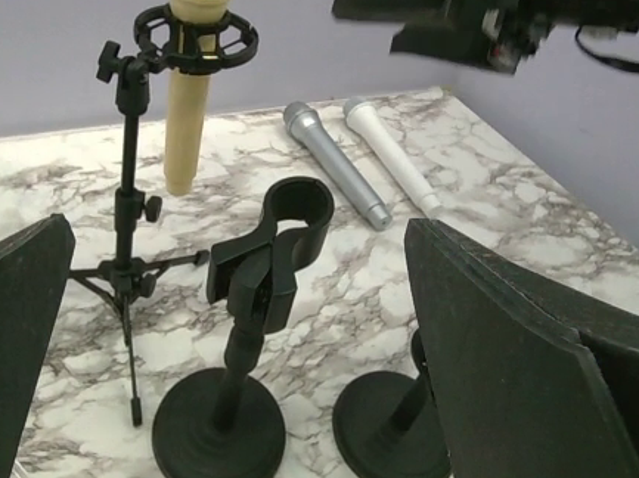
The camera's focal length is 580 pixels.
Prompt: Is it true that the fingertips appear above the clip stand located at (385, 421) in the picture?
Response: Yes.

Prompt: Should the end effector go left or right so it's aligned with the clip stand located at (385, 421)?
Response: Right.

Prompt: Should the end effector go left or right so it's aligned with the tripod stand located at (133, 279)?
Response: Left.

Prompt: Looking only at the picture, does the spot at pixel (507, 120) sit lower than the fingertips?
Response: No.

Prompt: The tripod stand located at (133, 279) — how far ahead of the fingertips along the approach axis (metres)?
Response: 0.166 metres.

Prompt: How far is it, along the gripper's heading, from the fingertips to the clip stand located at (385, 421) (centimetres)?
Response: 6.6 centimetres.

